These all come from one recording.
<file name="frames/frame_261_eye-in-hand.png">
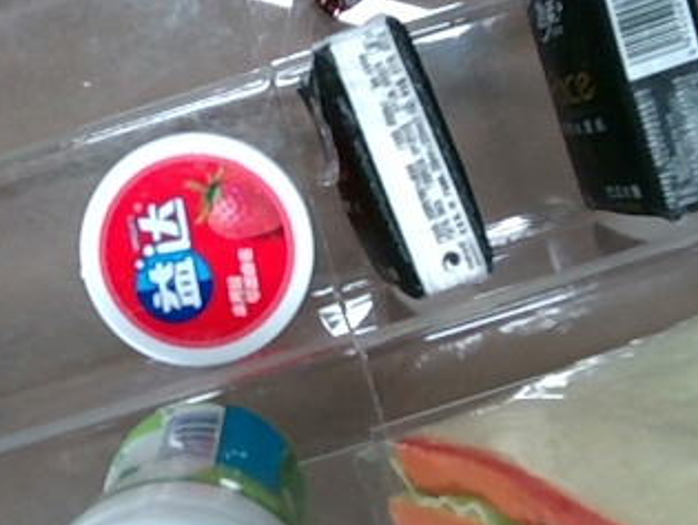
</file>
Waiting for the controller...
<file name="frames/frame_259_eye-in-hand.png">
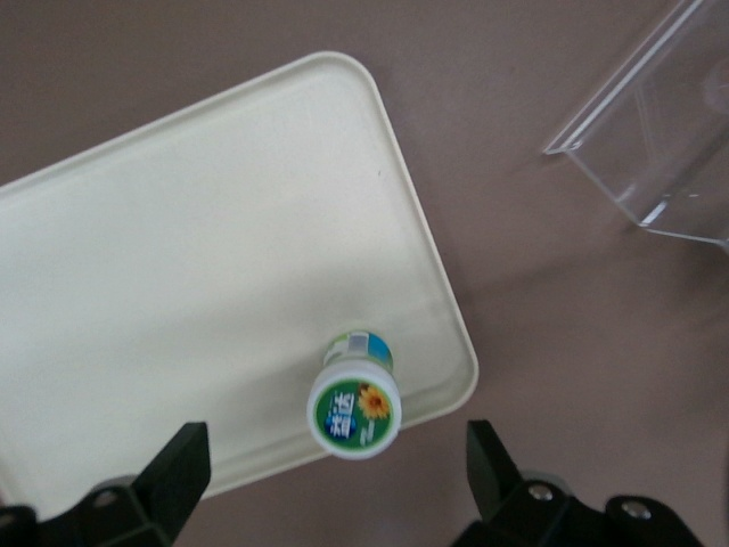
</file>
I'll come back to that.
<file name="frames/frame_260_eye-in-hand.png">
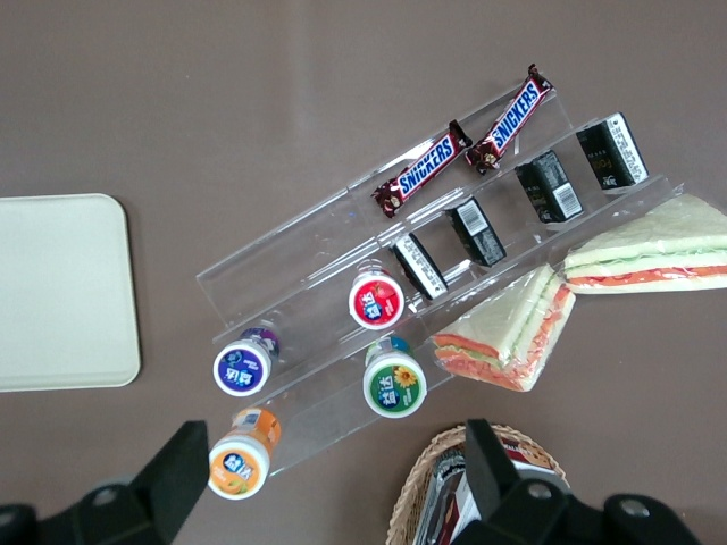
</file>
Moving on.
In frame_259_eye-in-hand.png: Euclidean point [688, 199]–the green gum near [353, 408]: 278 mm.
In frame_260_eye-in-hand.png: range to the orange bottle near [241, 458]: 381 mm.
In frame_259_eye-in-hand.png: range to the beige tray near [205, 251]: 320 mm.
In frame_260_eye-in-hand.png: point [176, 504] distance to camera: 115 mm.
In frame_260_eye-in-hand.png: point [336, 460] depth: 622 mm.
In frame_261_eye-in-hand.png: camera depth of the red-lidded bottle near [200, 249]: 196 mm.
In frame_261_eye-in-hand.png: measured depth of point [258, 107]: 353 mm.
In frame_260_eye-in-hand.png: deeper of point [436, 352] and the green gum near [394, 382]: Point [436, 352].
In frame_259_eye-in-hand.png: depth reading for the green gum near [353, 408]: 255 mm.
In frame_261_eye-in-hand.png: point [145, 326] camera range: 198 mm.
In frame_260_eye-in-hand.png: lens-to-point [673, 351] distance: 605 mm.
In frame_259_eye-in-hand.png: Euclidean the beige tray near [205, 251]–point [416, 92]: 188 mm.
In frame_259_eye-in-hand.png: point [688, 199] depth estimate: 312 mm.
